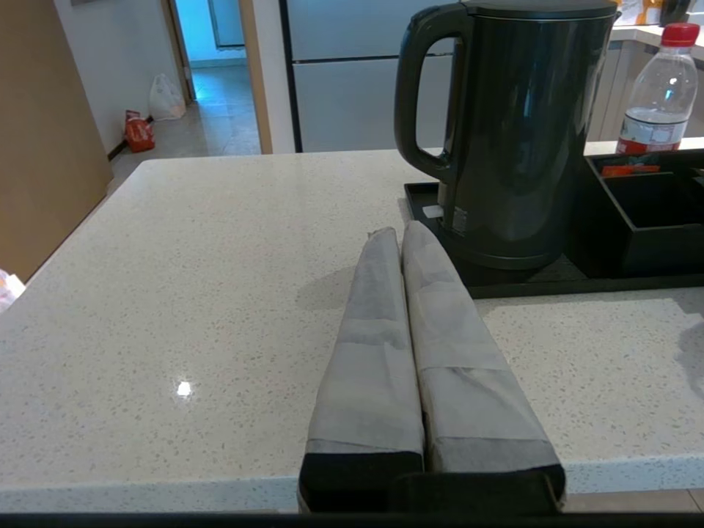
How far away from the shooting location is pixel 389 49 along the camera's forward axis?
182.0 cm

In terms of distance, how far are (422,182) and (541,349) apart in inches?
12.46

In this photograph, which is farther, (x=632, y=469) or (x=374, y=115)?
(x=374, y=115)

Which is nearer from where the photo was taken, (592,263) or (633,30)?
(592,263)

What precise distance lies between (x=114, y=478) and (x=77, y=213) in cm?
265.1

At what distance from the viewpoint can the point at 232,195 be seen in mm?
688

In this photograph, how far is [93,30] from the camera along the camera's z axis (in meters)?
3.322

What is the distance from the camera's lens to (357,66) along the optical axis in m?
1.861

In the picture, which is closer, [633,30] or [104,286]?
[104,286]

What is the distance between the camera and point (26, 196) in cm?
216.0

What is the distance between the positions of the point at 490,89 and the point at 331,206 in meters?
0.279

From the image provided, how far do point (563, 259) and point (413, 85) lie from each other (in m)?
0.251

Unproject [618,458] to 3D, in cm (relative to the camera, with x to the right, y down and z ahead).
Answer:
(18.3, 13.4, 32.1)

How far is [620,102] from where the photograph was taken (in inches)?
78.85

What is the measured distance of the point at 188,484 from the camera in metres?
0.320

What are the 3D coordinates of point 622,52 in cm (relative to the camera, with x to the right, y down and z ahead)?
(110.4, -86.1, 193.0)

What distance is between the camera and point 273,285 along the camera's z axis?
50.1 cm

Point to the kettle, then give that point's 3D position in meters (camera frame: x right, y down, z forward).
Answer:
(515,132), at (0.149, -0.119, 0.431)
